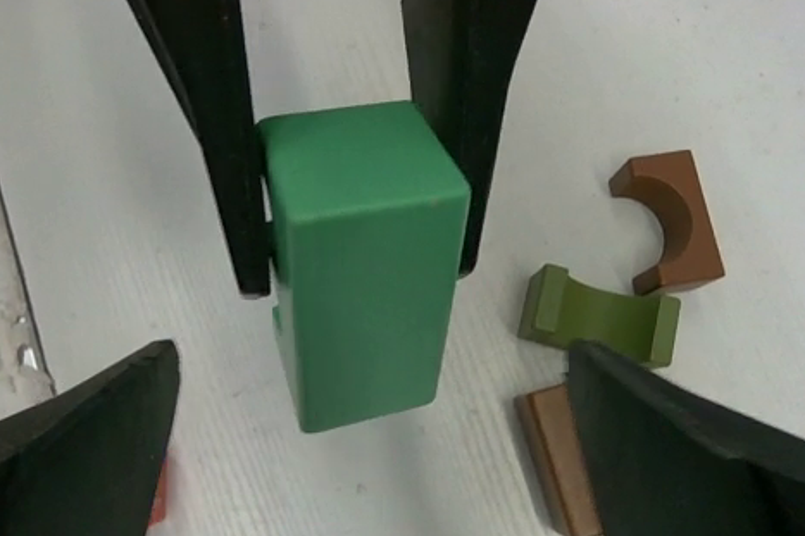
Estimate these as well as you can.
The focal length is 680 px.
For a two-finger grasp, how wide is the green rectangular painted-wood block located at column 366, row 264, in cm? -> 3.5 centimeters
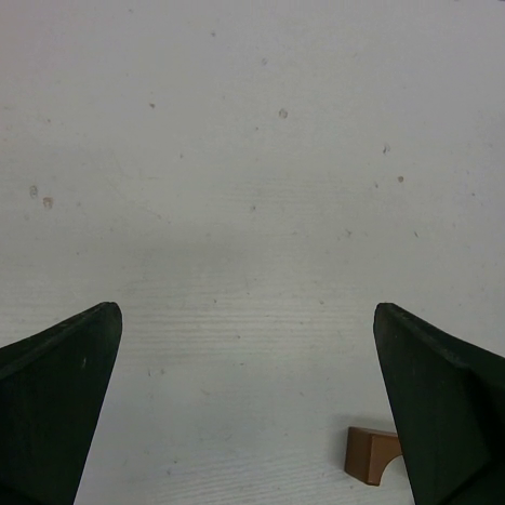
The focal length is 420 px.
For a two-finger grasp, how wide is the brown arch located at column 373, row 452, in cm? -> 3.1 centimeters
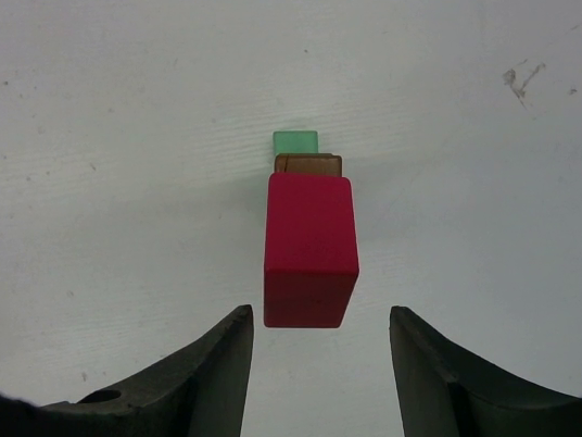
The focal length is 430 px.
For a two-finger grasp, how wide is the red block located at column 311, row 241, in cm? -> 3.0 centimeters
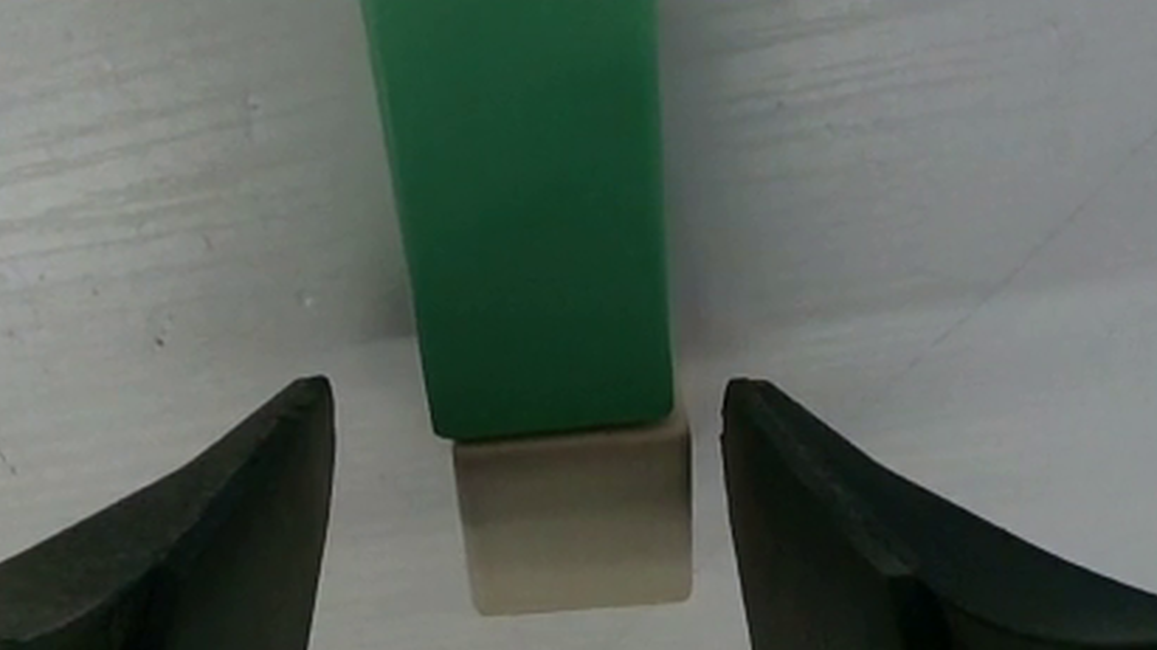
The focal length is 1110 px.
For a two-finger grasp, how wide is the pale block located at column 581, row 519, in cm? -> 2.9 centimeters
